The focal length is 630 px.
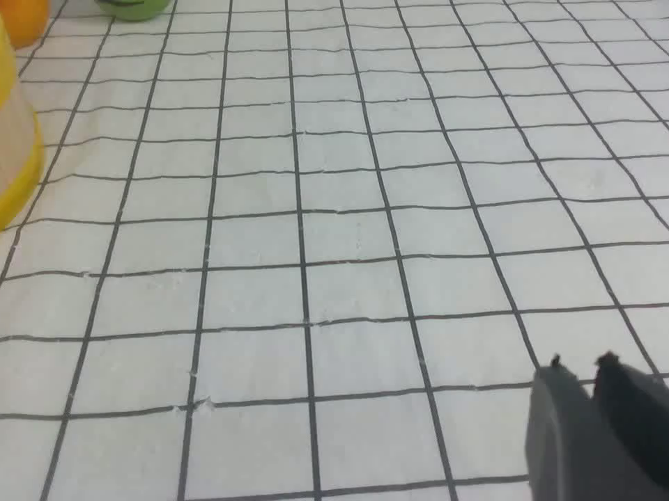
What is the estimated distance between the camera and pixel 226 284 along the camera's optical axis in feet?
1.014

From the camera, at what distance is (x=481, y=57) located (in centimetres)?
47.6

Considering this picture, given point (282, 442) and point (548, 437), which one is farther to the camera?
point (282, 442)

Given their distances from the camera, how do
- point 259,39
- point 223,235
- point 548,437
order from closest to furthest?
point 548,437, point 223,235, point 259,39

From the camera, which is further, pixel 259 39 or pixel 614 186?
pixel 259 39

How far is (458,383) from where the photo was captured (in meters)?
0.264

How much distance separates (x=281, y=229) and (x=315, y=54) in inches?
8.07

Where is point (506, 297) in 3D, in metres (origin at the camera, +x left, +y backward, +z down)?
(-0.081, -0.299, 0.022)

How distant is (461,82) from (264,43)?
0.163 m

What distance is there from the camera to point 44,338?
287 mm

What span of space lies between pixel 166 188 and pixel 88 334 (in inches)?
4.30

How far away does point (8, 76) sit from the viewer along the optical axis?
33.2 cm

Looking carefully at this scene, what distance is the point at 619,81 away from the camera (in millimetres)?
444

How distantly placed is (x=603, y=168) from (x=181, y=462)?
0.923 feet

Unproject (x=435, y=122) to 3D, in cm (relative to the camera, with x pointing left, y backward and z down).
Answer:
(-6.5, -41.1, -8.3)

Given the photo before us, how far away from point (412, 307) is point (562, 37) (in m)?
0.309

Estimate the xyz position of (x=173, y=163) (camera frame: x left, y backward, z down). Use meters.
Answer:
(0.099, -0.386, -0.054)

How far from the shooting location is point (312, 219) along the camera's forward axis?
0.343 metres

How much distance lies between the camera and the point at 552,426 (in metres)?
0.101

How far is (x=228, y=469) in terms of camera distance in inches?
9.39

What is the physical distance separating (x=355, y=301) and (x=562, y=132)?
193 millimetres

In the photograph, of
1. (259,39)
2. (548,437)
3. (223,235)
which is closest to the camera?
(548,437)

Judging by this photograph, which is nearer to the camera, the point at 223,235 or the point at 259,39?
the point at 223,235
